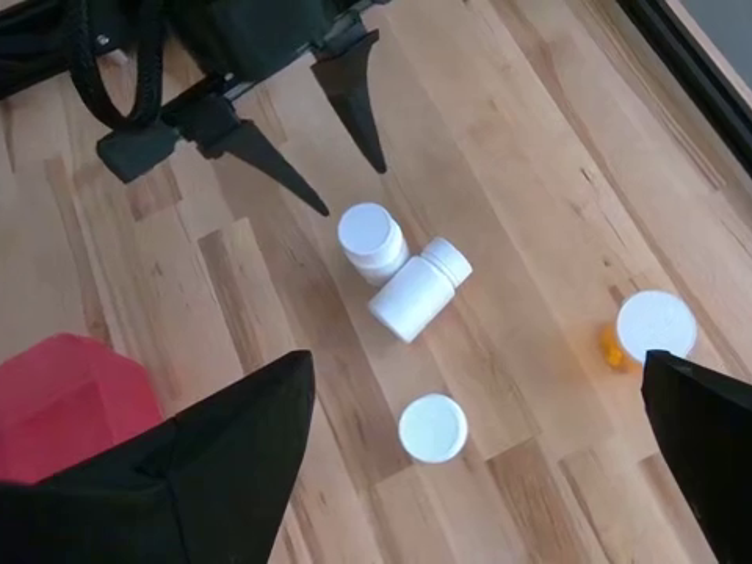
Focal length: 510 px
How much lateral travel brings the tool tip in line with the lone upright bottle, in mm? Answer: 14 millimetres left
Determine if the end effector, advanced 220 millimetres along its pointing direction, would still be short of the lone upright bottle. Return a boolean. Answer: False
